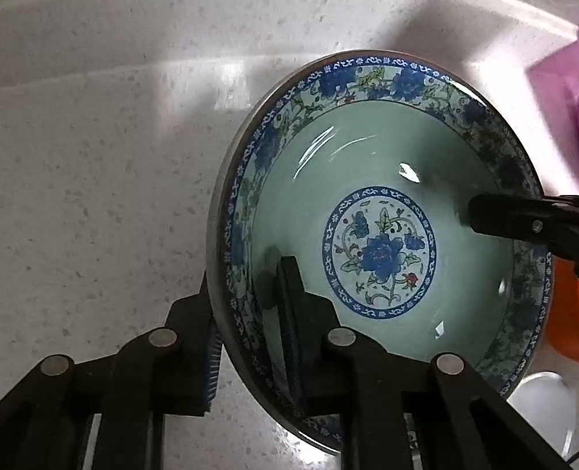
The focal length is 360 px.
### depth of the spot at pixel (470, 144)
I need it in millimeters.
161 millimeters, roughly.

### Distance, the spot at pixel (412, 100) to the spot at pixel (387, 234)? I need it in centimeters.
It comes to 6.4 centimeters.

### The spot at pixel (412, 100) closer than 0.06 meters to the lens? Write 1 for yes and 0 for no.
0

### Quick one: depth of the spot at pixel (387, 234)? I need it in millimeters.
About 151 millimeters from the camera.

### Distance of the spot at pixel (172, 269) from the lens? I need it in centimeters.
Around 12.9 centimeters.

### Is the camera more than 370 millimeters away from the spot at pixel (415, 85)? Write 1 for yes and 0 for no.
0

